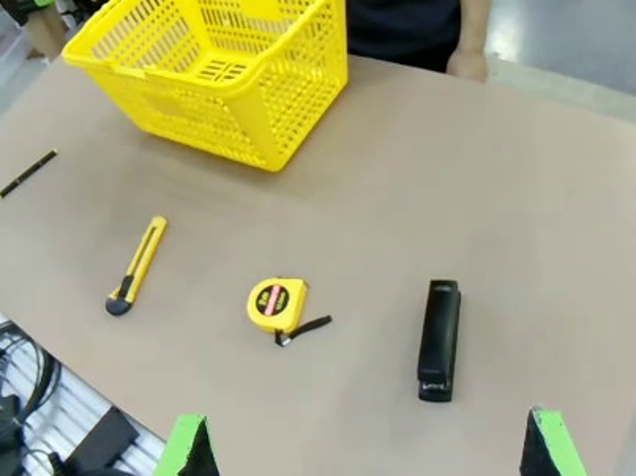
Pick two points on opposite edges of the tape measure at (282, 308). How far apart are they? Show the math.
Actual span ≈ 7.1 cm
Endpoints: (264, 281), (300, 333)
Apparent span = √((300 − 264)² + (333 − 281)²) = 63 px
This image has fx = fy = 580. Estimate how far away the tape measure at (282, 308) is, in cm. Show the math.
Distance from the camera = focal length × actual span / apparent span = 580 × 7.1 / 63 = 65.4 cm
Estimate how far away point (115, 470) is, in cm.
69.1
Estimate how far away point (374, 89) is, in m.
0.786
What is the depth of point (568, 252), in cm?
59.9
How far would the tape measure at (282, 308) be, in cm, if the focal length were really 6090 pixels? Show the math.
Distance from the camera = focal length × actual span / apparent span = 6090 × 7.1 / 63 = 686.3 cm
